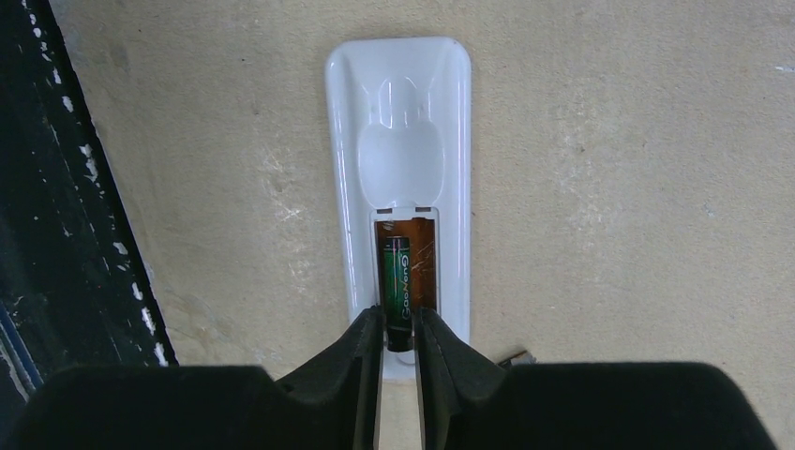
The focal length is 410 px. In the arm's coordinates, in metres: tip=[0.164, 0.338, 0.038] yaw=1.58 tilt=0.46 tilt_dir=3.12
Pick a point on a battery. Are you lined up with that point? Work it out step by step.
Battery: at (396, 250)
Spot straight below the gripper: (399, 296)
Error right in the image ≈ -0.002 m
Error up in the image ≈ 0.018 m
Image right, in the arm's axes = (cos(yaw), sin(yaw)) = (cos(1.58), sin(1.58)) = (-0.009, 1.000)
Image up, in the arm's axes = (-sin(yaw), cos(yaw)) = (-1.000, -0.009)
Move = error right × image right + error up × image up = -0.002 × (-0.009, 1.000) + 0.018 × (-1.000, -0.009) = (-0.018, -0.002) m
New position = tip + move = (0.164, 0.338) + (-0.018, -0.002) = (0.146, 0.336) m
Length of the move = √((-0.018)² + (-0.002)²) = 0.018 m
Lined up (within 0.02 m)? 0.018 < 0.02, so yes
